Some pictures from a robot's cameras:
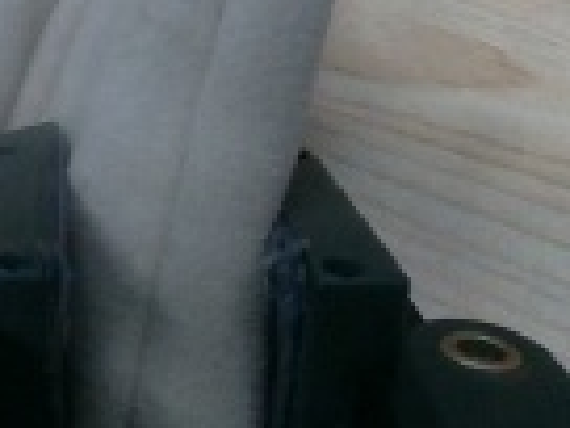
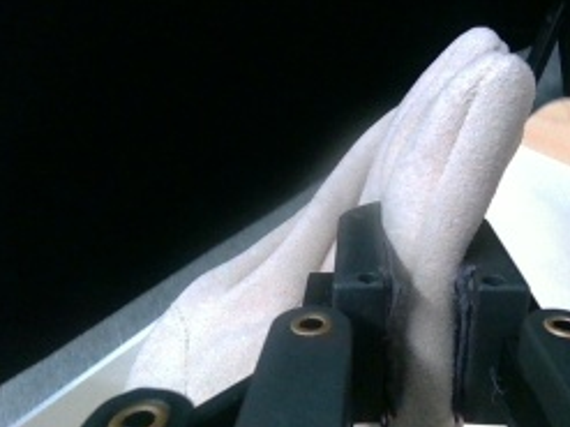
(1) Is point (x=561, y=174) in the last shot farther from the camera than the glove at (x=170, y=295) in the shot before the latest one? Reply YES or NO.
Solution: YES
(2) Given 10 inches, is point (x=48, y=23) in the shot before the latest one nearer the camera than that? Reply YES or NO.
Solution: YES
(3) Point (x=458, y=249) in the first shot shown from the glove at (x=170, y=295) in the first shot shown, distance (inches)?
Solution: ~2.3 inches
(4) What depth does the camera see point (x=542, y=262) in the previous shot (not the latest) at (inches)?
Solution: ~5.3 inches
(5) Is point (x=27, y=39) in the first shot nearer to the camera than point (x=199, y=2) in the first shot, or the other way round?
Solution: point (x=199, y=2) in the first shot
